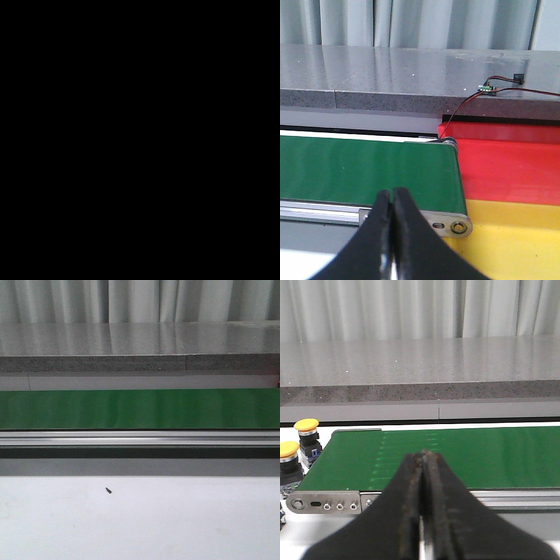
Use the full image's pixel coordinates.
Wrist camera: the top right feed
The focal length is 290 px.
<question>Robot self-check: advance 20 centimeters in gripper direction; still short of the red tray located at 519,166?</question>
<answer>yes</answer>
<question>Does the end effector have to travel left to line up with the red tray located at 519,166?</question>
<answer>no</answer>
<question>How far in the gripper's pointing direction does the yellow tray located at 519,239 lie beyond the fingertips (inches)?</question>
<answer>7.2 inches</answer>
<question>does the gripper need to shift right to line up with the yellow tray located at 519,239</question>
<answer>yes</answer>
